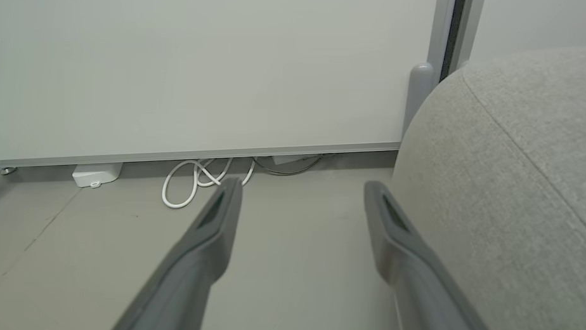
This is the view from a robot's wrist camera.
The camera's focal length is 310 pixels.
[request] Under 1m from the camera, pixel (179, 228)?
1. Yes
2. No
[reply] 1.
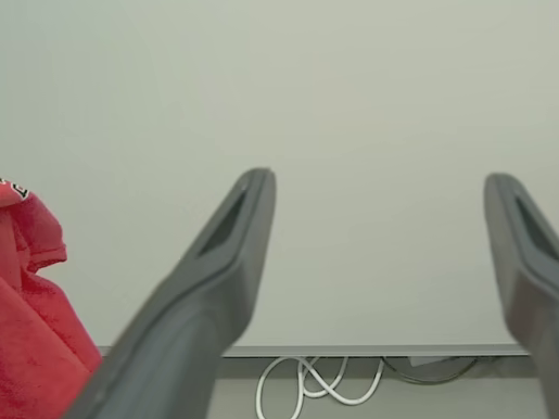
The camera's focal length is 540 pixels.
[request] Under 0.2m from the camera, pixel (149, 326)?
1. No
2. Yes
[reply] 2.
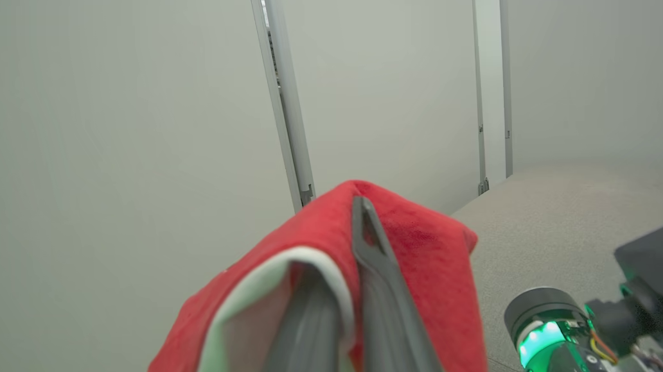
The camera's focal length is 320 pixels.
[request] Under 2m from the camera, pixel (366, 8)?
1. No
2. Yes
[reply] 2.
